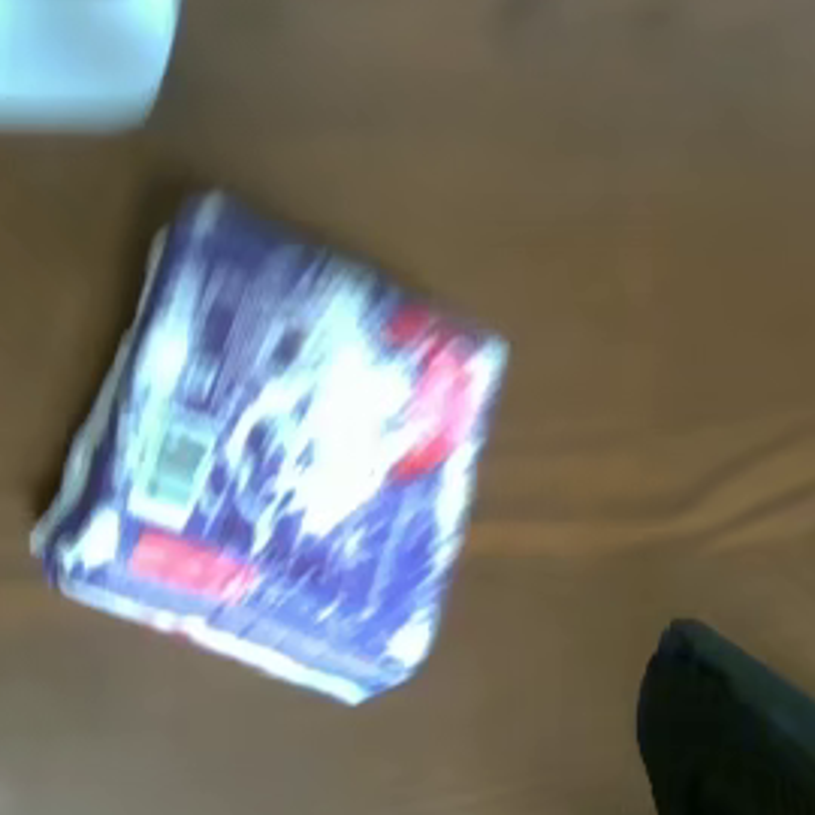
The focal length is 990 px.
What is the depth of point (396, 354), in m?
0.330
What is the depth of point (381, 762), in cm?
35.1
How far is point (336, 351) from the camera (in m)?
0.322
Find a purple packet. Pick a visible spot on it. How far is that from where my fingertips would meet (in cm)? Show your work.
Where the fingertips would meet: pixel (281, 677), depth ~ 9.5 cm
Purple packet: pixel (255, 523), depth ~ 29.9 cm
Forward = object depth - fingertip depth = 29.9 - 9.5 = 20.4 cm
Right of the fingertips ~ -1.0 cm
Down from the fingertips ~ 2.5 cm
Total distance = sqrt(forward**2 + right**2 + down**2) = sqrt(20.4**2 + (-1.0)**2 + 2.5**2) = 20.6 cm
